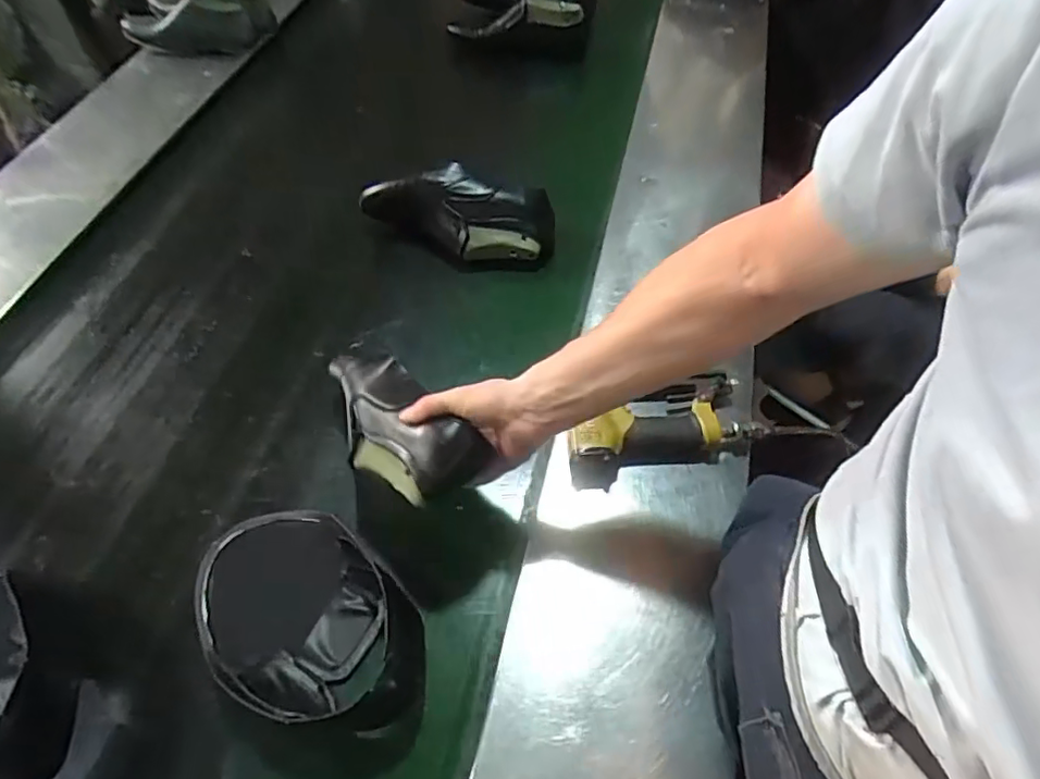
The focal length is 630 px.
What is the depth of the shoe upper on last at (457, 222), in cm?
91.0
